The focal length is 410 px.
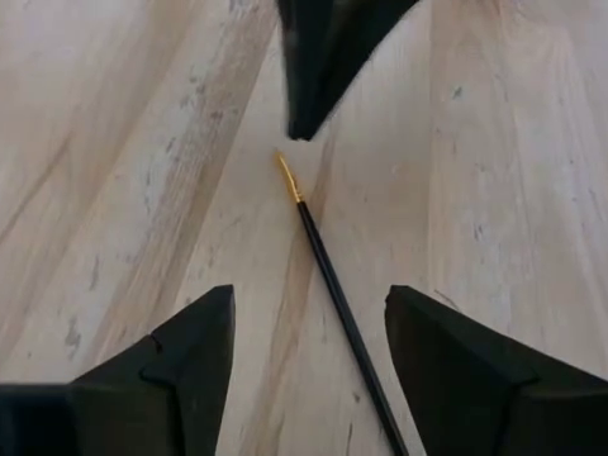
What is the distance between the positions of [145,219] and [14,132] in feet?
0.250

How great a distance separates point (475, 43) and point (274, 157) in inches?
6.40

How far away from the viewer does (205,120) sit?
0.631 ft

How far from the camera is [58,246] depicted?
0.484ft

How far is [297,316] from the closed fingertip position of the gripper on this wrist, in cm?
4.3

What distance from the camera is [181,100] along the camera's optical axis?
19.7cm

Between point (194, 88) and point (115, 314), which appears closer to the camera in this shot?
point (115, 314)

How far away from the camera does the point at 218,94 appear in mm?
203

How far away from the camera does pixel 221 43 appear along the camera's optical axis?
22.4 cm

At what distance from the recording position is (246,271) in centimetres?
15.6

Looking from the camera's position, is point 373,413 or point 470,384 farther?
point 373,413

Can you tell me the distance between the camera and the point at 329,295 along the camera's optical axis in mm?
157

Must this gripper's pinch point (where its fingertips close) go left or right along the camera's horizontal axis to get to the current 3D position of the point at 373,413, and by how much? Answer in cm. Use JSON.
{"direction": "right", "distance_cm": 2.2}

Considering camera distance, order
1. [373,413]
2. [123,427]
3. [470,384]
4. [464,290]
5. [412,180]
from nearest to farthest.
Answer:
1. [123,427]
2. [470,384]
3. [373,413]
4. [464,290]
5. [412,180]

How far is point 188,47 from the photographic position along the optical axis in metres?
0.218

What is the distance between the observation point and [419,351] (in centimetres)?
8.8

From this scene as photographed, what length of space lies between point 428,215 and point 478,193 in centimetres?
3.1

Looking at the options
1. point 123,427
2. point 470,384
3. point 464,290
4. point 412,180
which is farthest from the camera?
point 412,180

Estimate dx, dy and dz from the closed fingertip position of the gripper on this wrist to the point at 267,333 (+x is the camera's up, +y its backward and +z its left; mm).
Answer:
(-19, -36, 14)

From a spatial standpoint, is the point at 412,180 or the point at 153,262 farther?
the point at 412,180

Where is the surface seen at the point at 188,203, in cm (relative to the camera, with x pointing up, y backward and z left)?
(1.0, -16.7, 4.9)

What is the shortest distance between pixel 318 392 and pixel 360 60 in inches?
4.65

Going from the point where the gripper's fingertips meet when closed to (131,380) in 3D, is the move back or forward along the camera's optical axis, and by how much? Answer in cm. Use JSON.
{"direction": "back", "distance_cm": 5.2}

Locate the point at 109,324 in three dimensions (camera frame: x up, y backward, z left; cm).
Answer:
(-3.4, -13.7, 6.8)

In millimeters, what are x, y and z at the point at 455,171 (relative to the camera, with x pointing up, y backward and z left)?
(27, -203, -72)

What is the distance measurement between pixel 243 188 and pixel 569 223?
0.492 feet

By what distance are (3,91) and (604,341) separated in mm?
281
